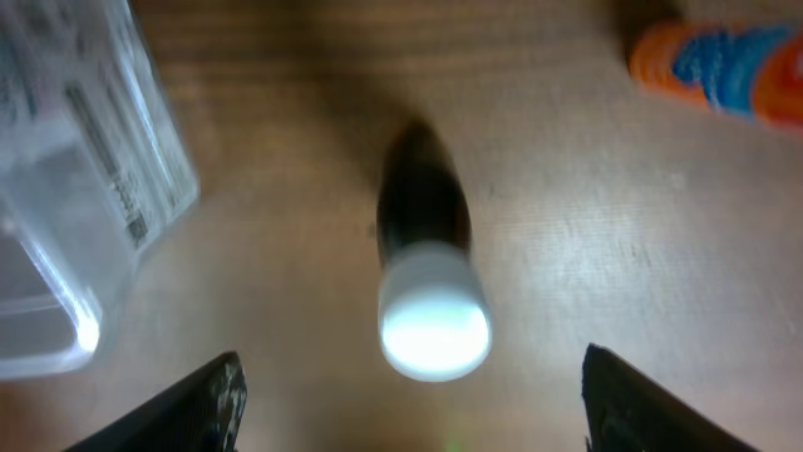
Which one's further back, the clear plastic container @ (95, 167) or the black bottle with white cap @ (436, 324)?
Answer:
the clear plastic container
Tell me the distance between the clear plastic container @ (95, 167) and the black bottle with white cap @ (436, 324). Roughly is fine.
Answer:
0.12m
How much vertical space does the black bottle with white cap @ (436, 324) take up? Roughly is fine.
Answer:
0.11m
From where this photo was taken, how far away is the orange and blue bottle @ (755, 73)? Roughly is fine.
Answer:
0.12m
